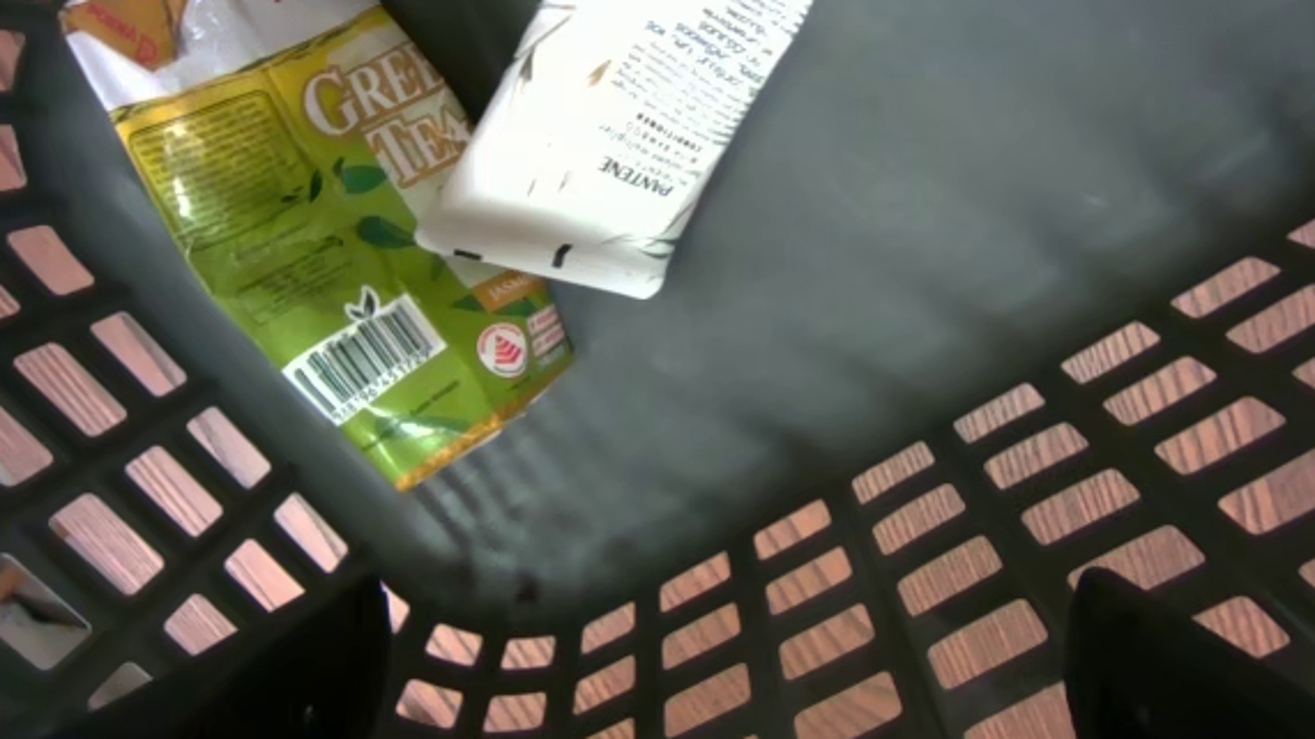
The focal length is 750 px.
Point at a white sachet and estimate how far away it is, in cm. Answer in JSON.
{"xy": [632, 104], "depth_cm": 17.4}
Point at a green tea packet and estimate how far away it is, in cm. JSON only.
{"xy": [321, 231], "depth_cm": 18.7}
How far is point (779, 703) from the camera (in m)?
0.186
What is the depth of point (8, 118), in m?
0.191
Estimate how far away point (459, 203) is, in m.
0.180
